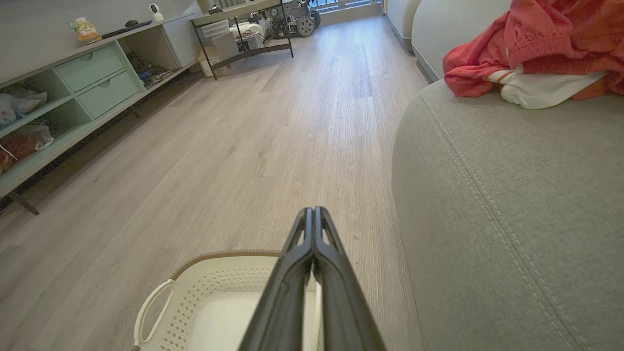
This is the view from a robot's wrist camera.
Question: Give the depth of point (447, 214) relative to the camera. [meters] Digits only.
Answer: 0.257

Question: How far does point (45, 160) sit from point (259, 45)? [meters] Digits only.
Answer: 2.207

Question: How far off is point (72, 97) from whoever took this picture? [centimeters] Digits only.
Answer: 120.0

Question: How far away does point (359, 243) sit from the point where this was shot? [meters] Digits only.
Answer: 0.611

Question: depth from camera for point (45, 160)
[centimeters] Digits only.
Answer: 110.1

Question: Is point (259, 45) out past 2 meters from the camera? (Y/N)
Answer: Y

